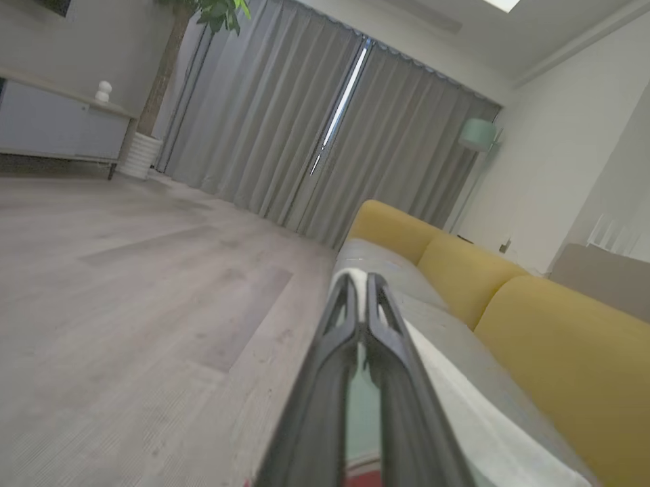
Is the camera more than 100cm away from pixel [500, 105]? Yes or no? yes
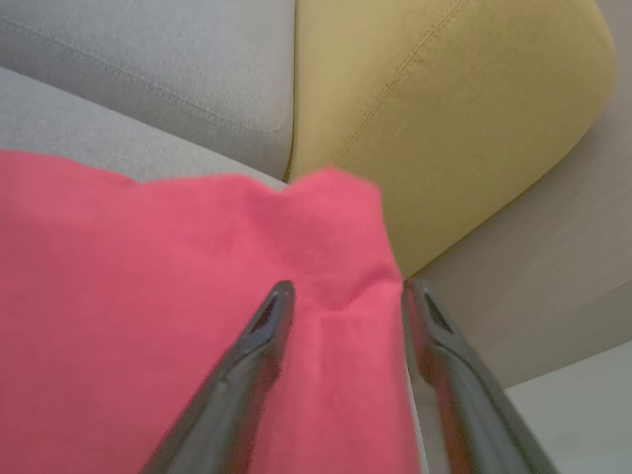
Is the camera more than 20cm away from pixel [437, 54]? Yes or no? yes
